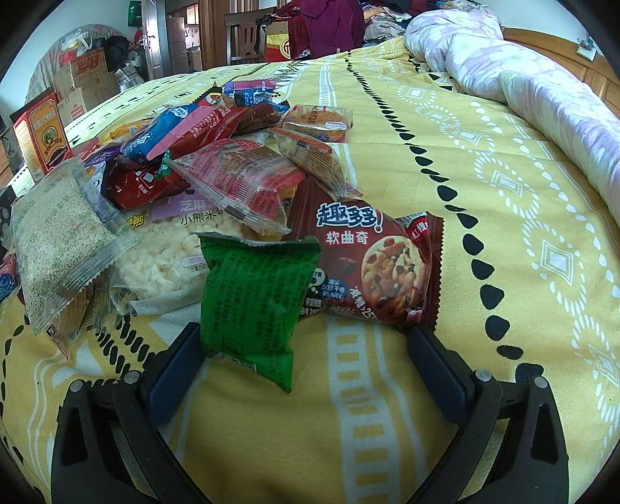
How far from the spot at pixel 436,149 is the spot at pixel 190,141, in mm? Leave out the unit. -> 224
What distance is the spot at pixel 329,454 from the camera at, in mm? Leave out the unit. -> 64
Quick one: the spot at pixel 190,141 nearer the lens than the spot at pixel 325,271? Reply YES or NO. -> NO
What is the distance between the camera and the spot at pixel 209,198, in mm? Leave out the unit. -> 103
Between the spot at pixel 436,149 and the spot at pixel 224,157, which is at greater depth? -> spot at pixel 436,149
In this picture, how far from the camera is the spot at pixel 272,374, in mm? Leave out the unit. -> 74
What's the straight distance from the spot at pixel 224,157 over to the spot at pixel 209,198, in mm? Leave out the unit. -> 25
